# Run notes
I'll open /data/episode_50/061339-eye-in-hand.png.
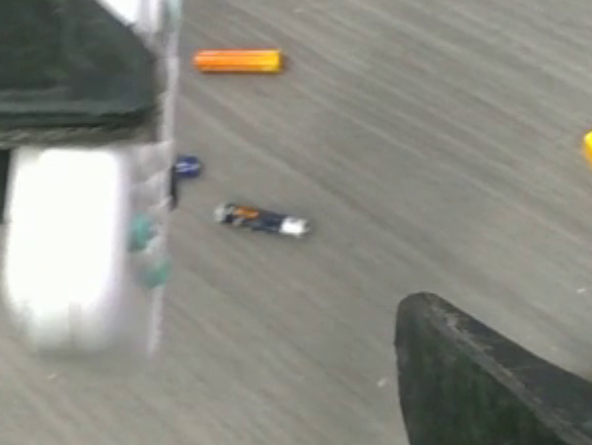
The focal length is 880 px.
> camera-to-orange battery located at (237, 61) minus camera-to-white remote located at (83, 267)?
About 29.2 centimeters
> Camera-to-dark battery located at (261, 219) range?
About 38.9 centimeters
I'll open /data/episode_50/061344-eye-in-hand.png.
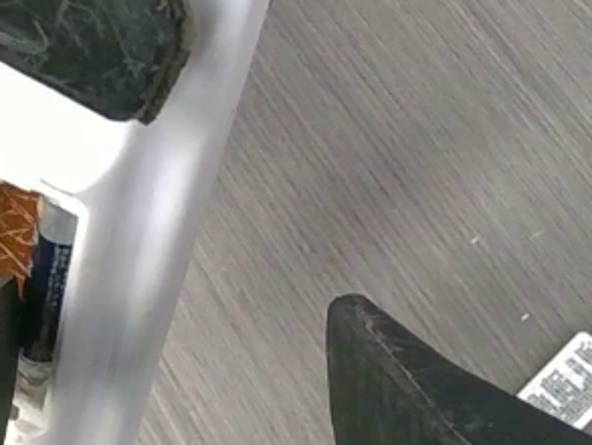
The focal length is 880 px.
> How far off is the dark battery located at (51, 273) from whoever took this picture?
About 13.3 centimeters
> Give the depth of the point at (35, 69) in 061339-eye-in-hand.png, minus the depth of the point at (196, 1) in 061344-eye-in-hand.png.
2.1 centimeters
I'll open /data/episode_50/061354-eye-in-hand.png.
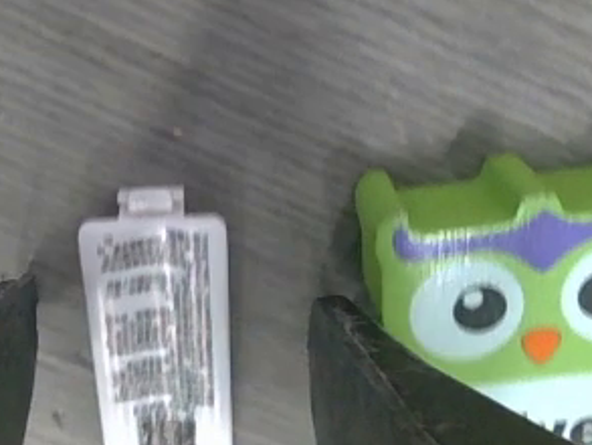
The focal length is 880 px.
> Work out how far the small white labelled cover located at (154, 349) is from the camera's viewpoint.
About 15.3 centimeters
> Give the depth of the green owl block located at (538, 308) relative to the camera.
About 13.9 centimeters
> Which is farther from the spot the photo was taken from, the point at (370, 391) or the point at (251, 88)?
The point at (251, 88)
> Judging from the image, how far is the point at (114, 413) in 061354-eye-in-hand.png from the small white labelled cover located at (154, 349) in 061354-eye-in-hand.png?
About 1.5 centimeters
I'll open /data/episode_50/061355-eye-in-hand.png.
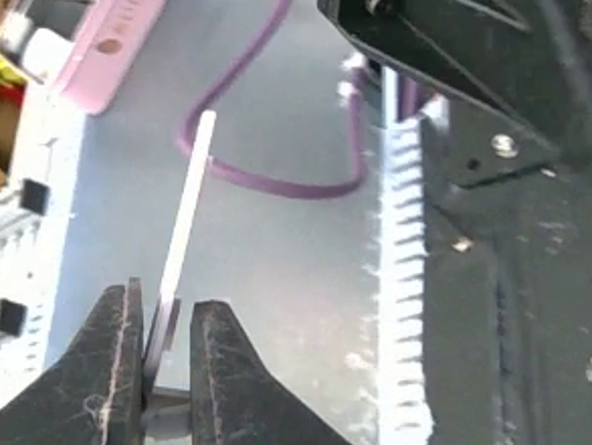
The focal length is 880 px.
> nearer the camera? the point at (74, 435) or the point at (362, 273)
The point at (74, 435)
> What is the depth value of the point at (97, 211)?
About 71.1 centimeters
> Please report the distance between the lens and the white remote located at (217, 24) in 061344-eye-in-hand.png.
About 10.4 centimeters
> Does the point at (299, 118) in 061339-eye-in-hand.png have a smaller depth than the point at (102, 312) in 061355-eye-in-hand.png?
No
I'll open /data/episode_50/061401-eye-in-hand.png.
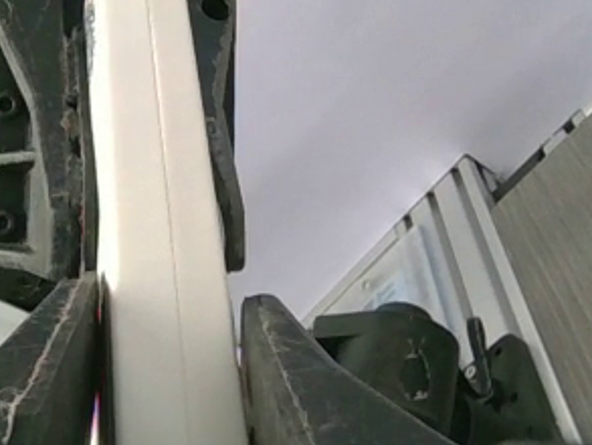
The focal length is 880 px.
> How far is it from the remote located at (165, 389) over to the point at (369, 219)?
About 67.0 centimeters
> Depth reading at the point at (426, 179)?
About 76.5 centimeters
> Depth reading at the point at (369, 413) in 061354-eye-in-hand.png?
About 9.9 centimeters
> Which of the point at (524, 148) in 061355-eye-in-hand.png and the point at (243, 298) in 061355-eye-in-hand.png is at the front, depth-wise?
The point at (524, 148) in 061355-eye-in-hand.png
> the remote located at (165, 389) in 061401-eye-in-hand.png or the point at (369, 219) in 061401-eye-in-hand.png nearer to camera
The remote located at (165, 389) in 061401-eye-in-hand.png
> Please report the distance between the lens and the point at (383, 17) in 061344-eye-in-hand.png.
About 37.7 centimeters
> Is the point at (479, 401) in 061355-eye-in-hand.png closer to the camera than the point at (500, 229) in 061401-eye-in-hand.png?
Yes
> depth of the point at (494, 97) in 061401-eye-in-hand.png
About 72.2 centimeters
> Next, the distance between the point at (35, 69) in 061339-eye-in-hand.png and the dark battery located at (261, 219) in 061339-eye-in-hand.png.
About 26.8 centimeters
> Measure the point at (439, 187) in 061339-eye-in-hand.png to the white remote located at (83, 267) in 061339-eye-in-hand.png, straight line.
About 27.6 centimeters
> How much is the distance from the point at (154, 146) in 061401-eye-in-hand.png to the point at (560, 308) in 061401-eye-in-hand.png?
About 46.0 centimeters
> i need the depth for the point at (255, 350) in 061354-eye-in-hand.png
About 15.8 centimeters
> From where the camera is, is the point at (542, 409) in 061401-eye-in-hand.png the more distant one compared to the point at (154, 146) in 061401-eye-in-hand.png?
Yes
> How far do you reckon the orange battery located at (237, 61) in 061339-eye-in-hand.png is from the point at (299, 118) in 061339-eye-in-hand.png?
About 4.2 centimeters
